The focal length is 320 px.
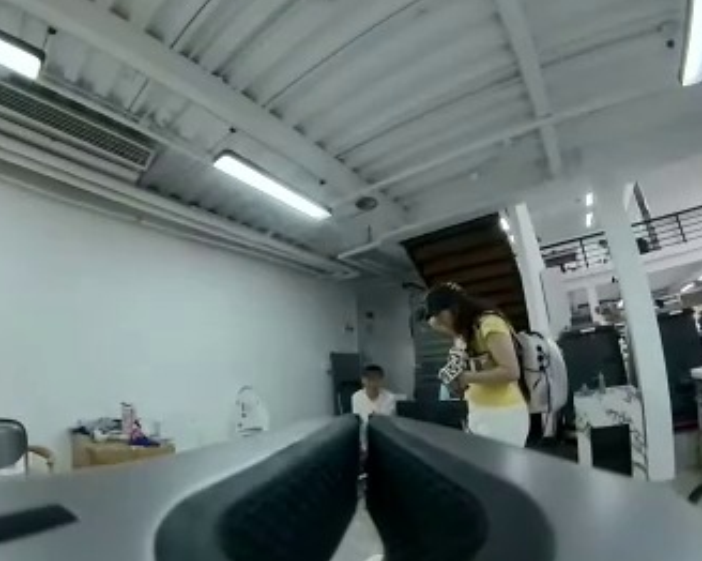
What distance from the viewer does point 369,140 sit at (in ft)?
8.330

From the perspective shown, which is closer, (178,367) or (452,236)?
(178,367)

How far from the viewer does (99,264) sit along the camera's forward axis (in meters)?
2.510

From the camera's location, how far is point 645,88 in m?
1.585

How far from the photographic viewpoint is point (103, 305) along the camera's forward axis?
249.0 cm

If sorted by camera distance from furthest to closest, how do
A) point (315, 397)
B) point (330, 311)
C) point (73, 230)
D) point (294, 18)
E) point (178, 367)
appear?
point (330, 311) → point (315, 397) → point (178, 367) → point (73, 230) → point (294, 18)

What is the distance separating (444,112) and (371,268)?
109.65 inches

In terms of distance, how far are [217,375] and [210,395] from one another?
21.2 centimetres

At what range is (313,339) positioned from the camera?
14.810 ft

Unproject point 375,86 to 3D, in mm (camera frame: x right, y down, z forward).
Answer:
(162, -1330, 1993)

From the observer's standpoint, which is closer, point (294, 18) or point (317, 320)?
point (294, 18)

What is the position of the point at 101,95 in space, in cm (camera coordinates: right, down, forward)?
(-181.3, -129.9, 179.1)

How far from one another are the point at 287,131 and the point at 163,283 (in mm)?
1933

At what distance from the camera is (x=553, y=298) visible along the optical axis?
12.681 feet

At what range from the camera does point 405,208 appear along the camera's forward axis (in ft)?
12.115

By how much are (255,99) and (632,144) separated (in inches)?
132.94

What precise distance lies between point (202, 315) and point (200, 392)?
2.602 feet

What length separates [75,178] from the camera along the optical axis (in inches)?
81.74

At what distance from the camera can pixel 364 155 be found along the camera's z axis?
2.734m

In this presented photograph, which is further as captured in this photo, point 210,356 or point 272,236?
point 272,236

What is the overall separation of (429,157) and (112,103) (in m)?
2.645

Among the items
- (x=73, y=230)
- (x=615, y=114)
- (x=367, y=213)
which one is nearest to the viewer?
(x=615, y=114)

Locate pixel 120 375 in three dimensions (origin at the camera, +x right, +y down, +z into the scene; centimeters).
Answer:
(-202.8, 85.8, 248.8)
